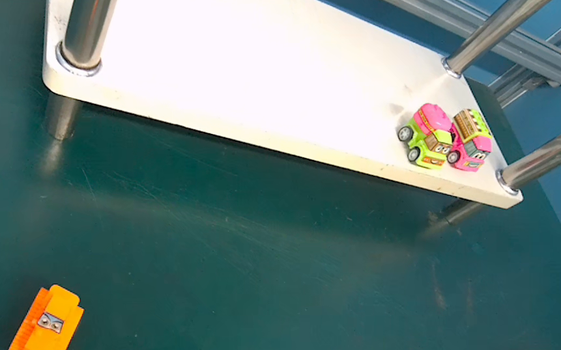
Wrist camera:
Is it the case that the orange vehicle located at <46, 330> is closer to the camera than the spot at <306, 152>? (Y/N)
Y

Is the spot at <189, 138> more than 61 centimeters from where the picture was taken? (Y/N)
N

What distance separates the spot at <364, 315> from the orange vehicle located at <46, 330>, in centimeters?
around 28 centimeters

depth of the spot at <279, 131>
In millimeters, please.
around 356 millimeters

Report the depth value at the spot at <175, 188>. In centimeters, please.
around 35 centimeters

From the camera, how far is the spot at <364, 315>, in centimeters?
around 41 centimeters

